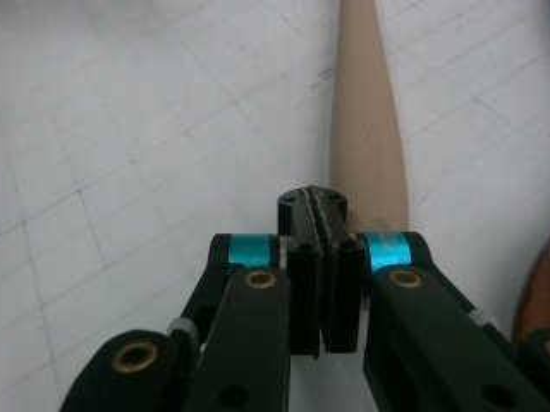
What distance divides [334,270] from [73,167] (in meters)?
0.128

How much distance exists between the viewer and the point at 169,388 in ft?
0.158

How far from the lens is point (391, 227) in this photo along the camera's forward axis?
3.57 inches

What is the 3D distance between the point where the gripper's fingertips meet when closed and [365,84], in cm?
5.2

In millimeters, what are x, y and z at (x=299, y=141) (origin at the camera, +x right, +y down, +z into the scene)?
(9, -24, 140)

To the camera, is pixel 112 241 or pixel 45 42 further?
pixel 45 42

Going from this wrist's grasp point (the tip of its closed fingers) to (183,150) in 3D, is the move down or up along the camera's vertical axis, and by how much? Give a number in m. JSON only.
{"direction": "up", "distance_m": 0.028}

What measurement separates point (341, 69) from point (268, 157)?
0.136 ft

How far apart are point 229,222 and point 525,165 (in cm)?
9.7

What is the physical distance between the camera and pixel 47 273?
0.420ft

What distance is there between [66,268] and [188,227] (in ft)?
0.147

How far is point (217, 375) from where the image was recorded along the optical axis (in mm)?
47

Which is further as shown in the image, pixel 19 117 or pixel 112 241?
pixel 19 117

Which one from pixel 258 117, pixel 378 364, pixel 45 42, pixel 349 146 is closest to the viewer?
pixel 378 364

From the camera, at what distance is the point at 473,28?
15.6cm

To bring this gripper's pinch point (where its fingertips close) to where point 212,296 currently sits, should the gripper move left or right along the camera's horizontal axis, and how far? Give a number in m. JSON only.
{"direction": "left", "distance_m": 0.019}

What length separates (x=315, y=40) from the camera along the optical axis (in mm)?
170

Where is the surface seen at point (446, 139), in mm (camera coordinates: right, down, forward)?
(59, -23, 129)

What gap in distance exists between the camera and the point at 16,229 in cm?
14.1

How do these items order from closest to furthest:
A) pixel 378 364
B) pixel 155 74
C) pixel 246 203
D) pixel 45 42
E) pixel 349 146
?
1. pixel 378 364
2. pixel 349 146
3. pixel 246 203
4. pixel 155 74
5. pixel 45 42

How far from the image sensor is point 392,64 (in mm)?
153

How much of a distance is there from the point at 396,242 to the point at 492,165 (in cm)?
7.0

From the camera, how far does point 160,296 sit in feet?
0.384

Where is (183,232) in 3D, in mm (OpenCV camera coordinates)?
(-31, 9, 128)

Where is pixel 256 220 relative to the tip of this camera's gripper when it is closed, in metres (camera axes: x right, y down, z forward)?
(-0.013, -0.001, 0.013)

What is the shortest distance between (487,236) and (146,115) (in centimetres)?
13.8

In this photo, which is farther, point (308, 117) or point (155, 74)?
point (155, 74)
